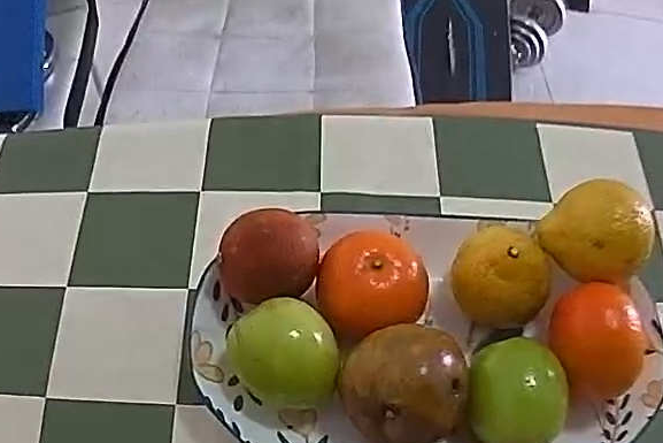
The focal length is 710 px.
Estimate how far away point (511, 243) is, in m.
0.37
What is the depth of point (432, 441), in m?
0.34
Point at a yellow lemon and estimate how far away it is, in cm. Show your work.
Location: (498, 273)
Edges: (491, 326), (511, 227)
Size in pixels = sqrt((511 - 491)^2 + (326 - 227)^2) = 101 px
Physical size: about 5.6 cm
Distance from the camera = focal length * physical size / size in pixels = 710 * 5.6 / 101 = 39.4 cm
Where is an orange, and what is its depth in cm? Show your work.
Location: (369, 283)
Edges: (316, 296), (423, 265)
Size in pixels = sqrt((423 - 316)^2 + (296 - 265)^2) = 111 px
Physical size: about 6.0 cm
Distance from the camera = focal length * physical size / size in pixels = 710 * 6.0 / 111 = 38.4 cm
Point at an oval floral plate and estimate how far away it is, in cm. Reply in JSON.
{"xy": [299, 440], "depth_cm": 36.8}
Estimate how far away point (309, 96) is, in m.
0.90
